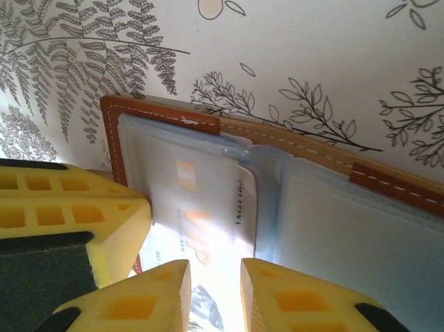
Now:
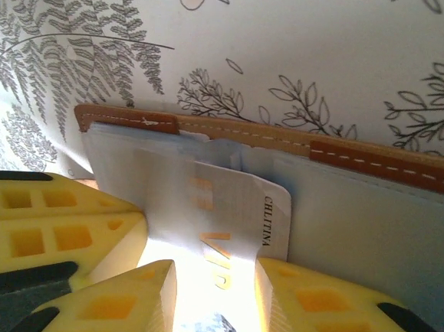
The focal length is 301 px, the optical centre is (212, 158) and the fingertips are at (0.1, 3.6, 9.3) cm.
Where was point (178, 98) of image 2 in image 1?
[191, 98]
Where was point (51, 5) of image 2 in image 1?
[64, 10]
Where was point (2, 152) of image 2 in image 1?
out of view
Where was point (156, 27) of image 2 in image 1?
[172, 34]
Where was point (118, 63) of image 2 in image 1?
[131, 66]
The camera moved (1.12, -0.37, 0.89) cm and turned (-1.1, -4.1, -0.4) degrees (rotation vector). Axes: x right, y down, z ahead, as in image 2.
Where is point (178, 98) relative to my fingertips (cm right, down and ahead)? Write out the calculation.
Match in image 1: (191, 98)
Lens distortion: small
Without the rotation = (191, 98) rotated by (1.1, 4.1, 0.4) degrees = (213, 92)
Parallax in x = 213 − 178 = 35 px
Pixels from centre = 213 − 212 = 1 px
Depth = (focal length × move right − pixels from centre × move ahead) ÷ parallax = (301 × 1.12 − 1 × 0.89) ÷ 35 = (337.12 − 0.89) ÷ 35 = 336.23 ÷ 35 = 9.6 cm
Right of the camera = (x − centre x) × depth ÷ focal length = (178 − 212) × 9.6 ÷ 301 = -1.1 cm
Down from the camera = (y − centre y) × depth ÷ focal length = (98 − 158) × 9.6 ÷ 301 = -1.9 cm
Offset = (right, down, depth) − fingertips = (-1.1, -1.9, 9.6) − (0.1, 3.6, 9.3) = (-1.2, -5.5, 0.3) cm
Is that point where the fingertips would close? no
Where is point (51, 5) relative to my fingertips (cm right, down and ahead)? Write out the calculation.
Match in image 1: (64, 10)
Lens distortion: small
Without the rotation = (64, 10) rotated by (1.1, 4.1, 0.4) degrees = (90, 7)
Parallax in x = 90 − 51 = 39 px
Pixels from centre = 90 − 212 = -122 px
Depth = (focal length × move right − pixels from centre × move ahead) ÷ parallax = (301 × 1.12 − (-122) × 0.89) ÷ 39 = (337.12 − (-108.58)) ÷ 39 = 445.7 ÷ 39 = 11.4 cm
Right of the camera = (x − centre x) × depth ÷ focal length = (51 − 212) × 11.4 ÷ 301 = -6.1 cm
Down from the camera = (y − centre y) × depth ÷ focal length = (5 − 158) × 11.4 ÷ 301 = -5.8 cm
Offset = (right, down, depth) − fingertips = (-6.1, -5.8, 11.4) − (0.1, 3.6, 9.3) = (-6.2, -9.4, 2.1) cm
Is that point where the fingertips would close? no
